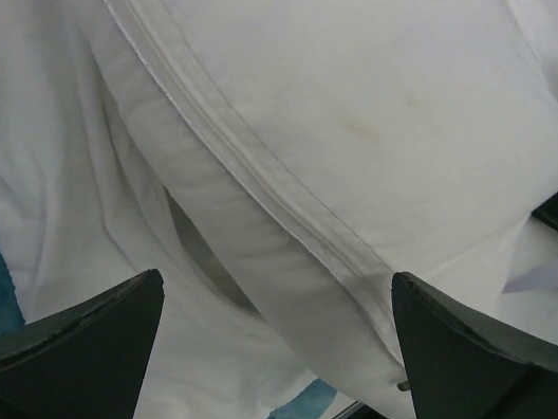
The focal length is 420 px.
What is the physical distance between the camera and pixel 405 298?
0.426 feet

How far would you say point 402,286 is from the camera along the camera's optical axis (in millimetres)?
133

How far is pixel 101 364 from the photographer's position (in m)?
0.10

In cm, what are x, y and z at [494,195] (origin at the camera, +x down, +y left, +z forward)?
(-0.6, -9.8, 18.5)

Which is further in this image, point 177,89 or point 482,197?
point 482,197

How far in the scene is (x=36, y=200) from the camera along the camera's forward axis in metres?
0.23

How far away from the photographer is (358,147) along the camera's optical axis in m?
0.16

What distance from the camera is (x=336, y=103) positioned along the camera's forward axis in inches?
6.38

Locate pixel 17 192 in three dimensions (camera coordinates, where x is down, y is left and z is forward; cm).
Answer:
(-0.9, 13.8, 22.3)

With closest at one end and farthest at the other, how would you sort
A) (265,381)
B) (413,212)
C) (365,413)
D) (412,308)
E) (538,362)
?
(538,362)
(412,308)
(413,212)
(265,381)
(365,413)

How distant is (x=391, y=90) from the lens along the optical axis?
175 millimetres

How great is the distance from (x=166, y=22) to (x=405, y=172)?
104 millimetres

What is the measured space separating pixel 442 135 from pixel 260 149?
3.38 inches

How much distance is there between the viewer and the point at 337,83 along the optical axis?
6.47 inches

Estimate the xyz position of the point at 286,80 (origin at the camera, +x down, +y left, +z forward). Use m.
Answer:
(-0.047, -0.003, 0.155)

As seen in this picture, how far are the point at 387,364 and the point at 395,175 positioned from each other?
7.7 cm

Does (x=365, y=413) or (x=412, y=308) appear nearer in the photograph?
(x=412, y=308)

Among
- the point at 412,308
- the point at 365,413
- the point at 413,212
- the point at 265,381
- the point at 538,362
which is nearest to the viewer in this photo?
the point at 538,362

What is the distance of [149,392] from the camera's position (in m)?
0.28

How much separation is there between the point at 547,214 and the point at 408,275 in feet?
0.36

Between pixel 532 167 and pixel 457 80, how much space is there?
5.4cm

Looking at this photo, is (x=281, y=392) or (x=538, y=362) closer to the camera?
(x=538, y=362)

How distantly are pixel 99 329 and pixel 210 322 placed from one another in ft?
0.74
